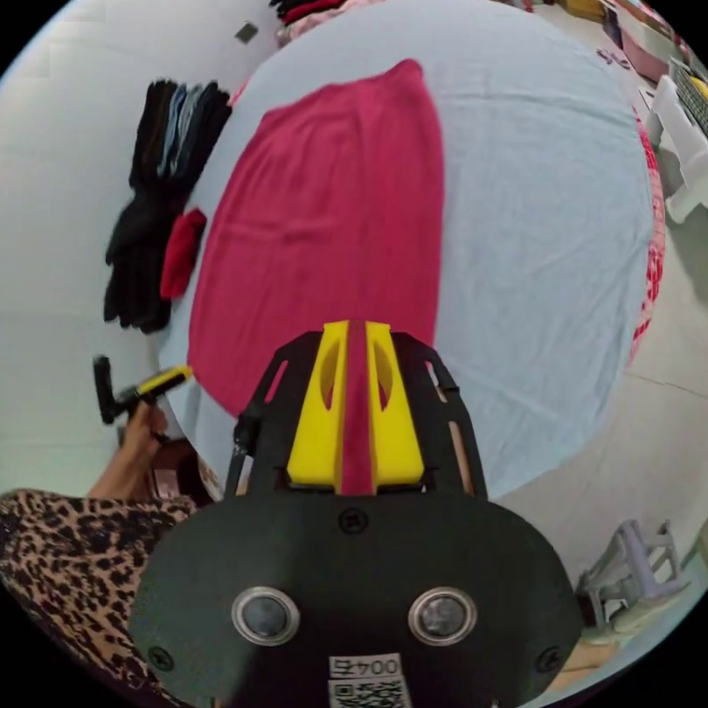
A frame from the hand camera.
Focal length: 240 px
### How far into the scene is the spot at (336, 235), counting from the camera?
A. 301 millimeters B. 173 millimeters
A

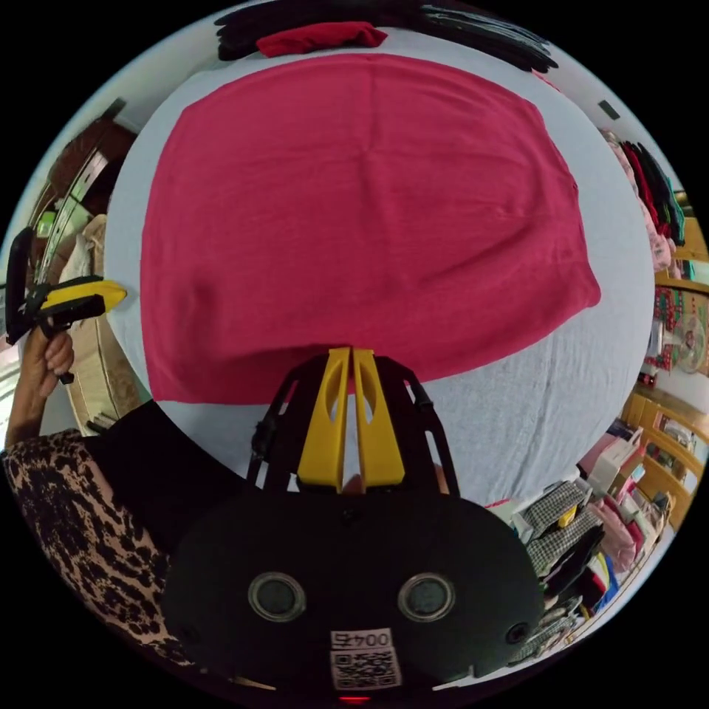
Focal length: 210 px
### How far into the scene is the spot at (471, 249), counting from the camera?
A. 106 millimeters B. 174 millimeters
B

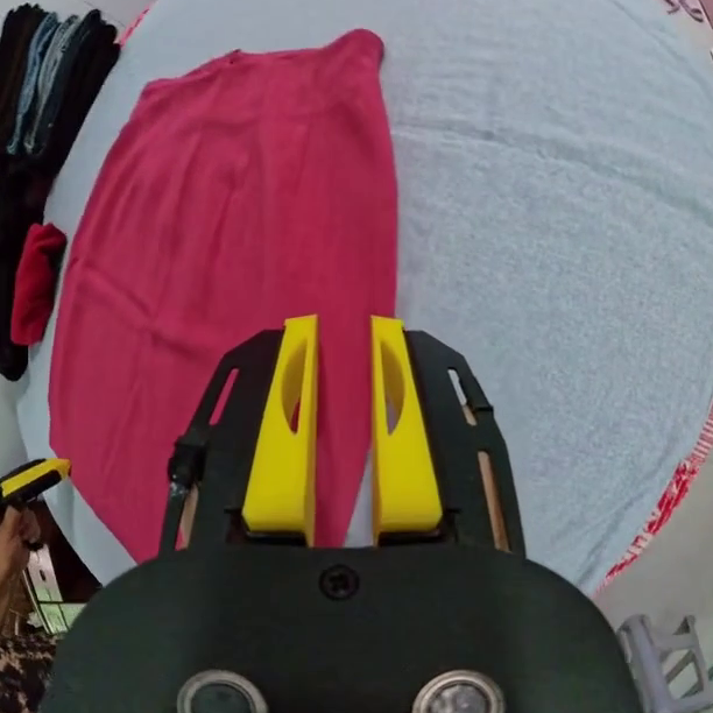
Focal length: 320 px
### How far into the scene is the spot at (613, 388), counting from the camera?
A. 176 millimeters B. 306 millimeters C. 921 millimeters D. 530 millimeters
A

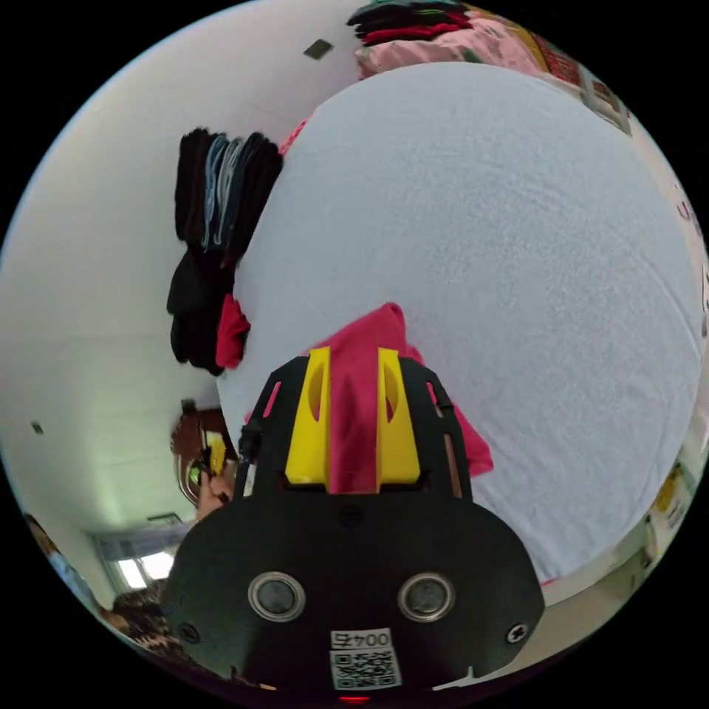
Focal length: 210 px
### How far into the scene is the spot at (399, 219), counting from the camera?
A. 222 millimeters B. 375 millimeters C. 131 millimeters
A

